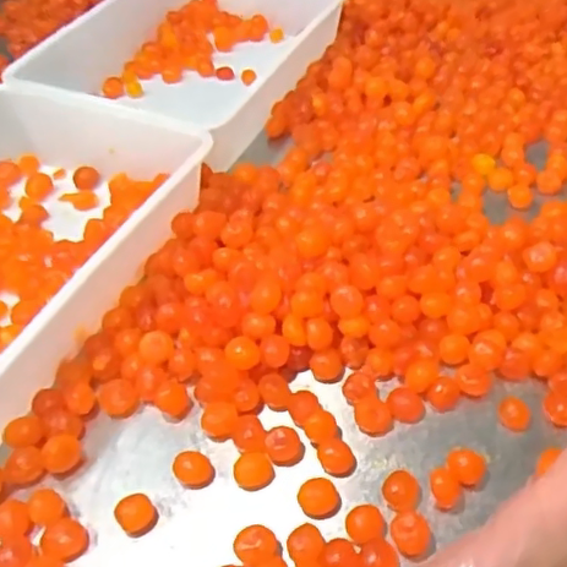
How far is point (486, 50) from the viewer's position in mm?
986

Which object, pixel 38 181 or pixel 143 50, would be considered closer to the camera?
pixel 38 181

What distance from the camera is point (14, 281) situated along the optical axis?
74.1 centimetres

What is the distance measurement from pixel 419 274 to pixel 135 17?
0.635m

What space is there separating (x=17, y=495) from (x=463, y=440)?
1.220ft

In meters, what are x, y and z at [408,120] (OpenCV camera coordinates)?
(0.166, -0.213, 0.883)

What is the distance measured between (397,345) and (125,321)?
0.264m

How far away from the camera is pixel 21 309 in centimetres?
71.3

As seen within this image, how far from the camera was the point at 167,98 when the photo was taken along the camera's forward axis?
1020 millimetres

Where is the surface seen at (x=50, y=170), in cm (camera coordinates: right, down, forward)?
(-27.5, -13.7, 87.1)

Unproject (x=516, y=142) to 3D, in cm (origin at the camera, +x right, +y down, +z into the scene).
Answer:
(29.6, -17.9, 83.9)

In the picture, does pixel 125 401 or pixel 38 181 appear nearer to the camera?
pixel 125 401

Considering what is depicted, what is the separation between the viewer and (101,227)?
2.558ft

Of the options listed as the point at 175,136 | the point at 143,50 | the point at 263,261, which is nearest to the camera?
the point at 263,261

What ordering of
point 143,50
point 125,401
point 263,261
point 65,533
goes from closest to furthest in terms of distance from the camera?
point 65,533 < point 125,401 < point 263,261 < point 143,50

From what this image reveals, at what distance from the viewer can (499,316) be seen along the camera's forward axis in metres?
0.644

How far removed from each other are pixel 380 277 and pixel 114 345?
0.257m

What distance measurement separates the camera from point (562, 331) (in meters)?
0.625

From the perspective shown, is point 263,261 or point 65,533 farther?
point 263,261

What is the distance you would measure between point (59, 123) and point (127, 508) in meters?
0.469

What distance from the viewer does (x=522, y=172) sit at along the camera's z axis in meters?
0.814

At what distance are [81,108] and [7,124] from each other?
0.348ft

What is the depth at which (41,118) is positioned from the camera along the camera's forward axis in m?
0.839
